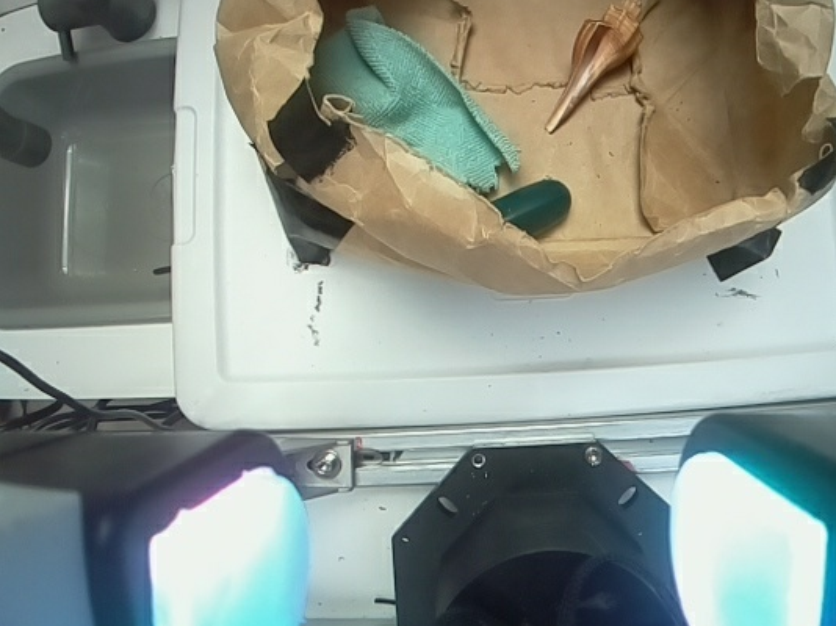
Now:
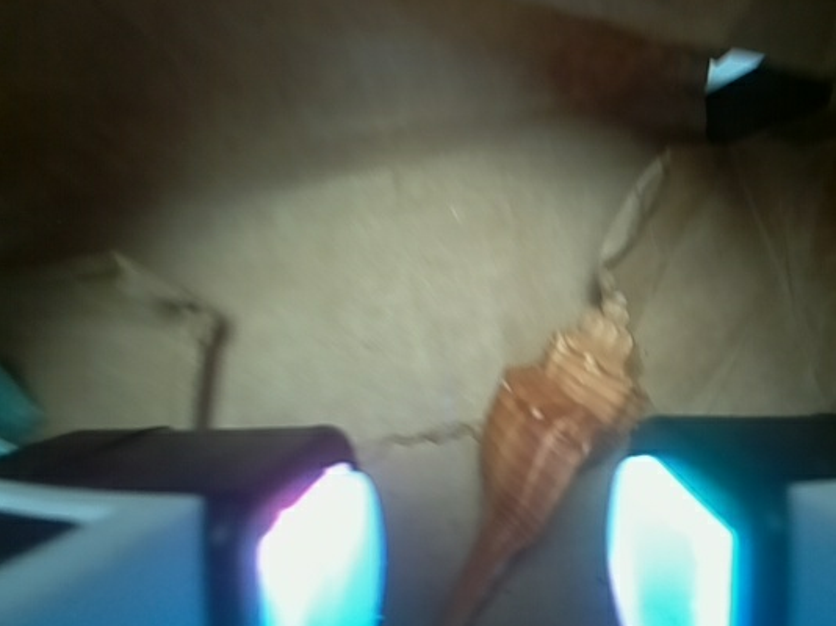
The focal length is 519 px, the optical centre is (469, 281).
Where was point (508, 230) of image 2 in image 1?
[597, 6]
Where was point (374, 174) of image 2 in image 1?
out of view
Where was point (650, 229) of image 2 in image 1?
[656, 13]
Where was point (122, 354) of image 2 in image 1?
[430, 30]
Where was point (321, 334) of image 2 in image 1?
[510, 37]
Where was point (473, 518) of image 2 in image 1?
[562, 117]
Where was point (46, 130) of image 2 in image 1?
out of view
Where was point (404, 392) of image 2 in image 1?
[541, 65]
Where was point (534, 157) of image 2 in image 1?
out of view
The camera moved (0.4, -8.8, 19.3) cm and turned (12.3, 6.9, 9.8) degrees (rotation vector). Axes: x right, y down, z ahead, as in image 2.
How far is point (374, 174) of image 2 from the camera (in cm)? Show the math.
In image 1: out of view, so can't triangulate
Depth ≈ 13.6 cm
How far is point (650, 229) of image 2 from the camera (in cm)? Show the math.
In image 1: (656, 13)
Lens distortion: too large to triangulate
Depth ≈ 13.7 cm
